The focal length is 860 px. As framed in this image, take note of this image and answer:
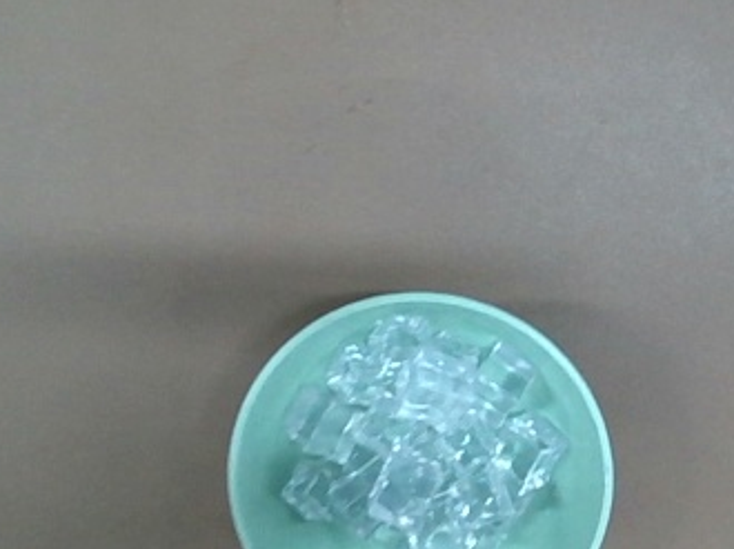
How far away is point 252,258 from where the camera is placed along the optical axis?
353mm

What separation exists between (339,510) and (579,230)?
0.143m

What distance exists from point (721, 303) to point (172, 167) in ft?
0.729

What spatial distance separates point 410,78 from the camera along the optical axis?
33.7 cm

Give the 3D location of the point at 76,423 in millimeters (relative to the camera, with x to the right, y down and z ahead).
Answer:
(-117, 62, 369)

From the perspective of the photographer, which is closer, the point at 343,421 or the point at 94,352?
the point at 343,421

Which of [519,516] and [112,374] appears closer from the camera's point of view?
[519,516]

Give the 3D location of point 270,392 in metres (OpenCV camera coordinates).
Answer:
(-0.034, 0.043, 0.316)

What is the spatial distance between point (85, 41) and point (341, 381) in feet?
0.534

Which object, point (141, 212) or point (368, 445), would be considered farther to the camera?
point (141, 212)

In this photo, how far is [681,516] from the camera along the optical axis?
1.096 feet

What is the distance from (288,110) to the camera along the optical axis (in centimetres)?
34.5

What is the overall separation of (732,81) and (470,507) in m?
0.193

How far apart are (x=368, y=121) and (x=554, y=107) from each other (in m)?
0.072

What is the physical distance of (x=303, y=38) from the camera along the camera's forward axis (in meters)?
0.342

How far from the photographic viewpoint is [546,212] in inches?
13.11

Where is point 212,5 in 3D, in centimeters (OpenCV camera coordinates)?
(-5.6, -10.1, 34.6)

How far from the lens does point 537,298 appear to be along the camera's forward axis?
1.104 ft

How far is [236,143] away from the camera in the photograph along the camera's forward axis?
34.9 centimetres

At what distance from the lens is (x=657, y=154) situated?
1.064ft

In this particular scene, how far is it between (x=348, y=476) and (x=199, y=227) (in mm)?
114
